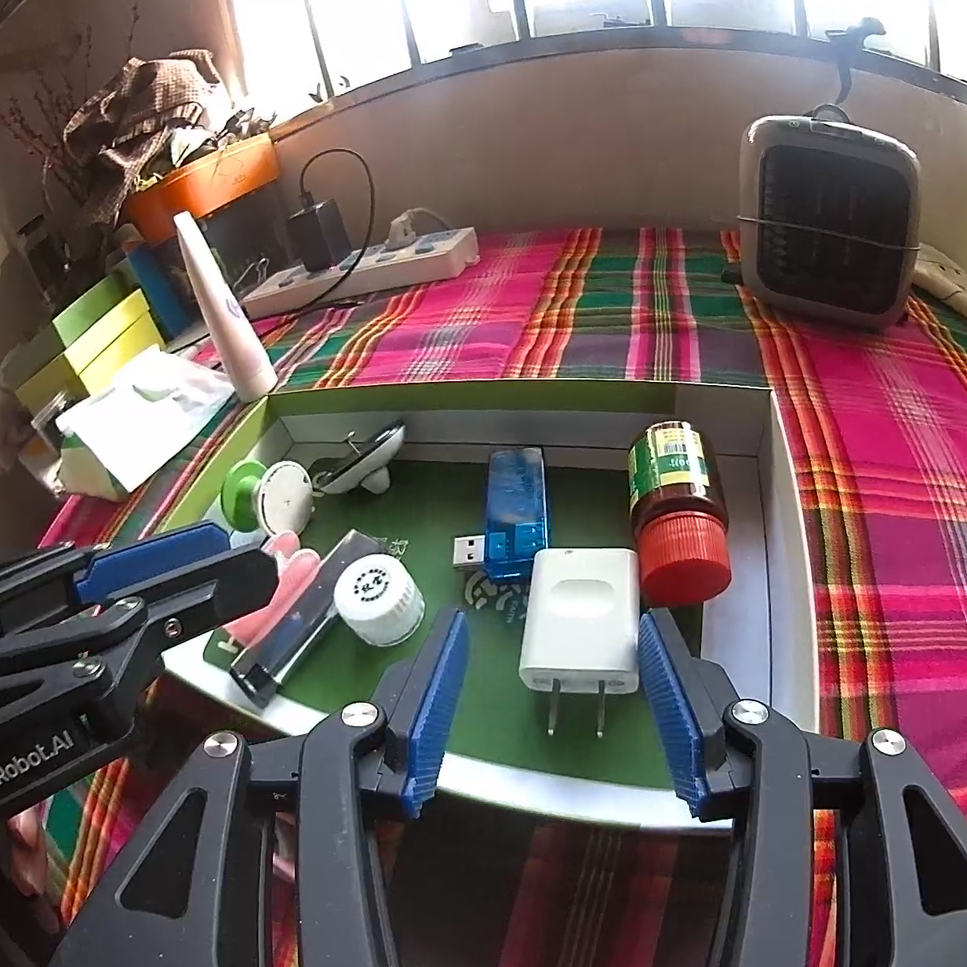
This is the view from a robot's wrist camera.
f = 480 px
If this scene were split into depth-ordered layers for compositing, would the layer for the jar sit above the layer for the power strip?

yes

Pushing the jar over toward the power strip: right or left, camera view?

left

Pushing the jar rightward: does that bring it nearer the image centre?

no

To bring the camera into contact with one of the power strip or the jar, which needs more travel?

the power strip

